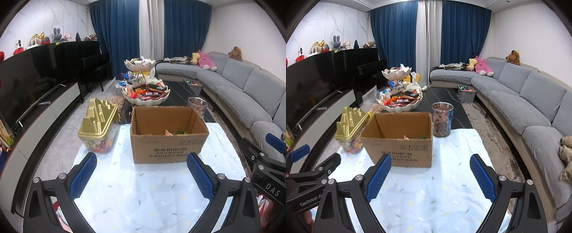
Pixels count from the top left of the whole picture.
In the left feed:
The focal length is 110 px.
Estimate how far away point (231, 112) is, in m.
0.897
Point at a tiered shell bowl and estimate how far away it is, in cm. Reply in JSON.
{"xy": [146, 94], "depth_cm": 57.4}
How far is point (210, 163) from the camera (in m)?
0.353
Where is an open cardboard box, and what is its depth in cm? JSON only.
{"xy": [168, 143], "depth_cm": 30.2}
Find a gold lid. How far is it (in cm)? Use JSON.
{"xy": [97, 123], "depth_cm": 37.1}
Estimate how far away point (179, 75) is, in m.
1.782
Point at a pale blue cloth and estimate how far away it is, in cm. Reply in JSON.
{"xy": [143, 193], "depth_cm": 29.4}
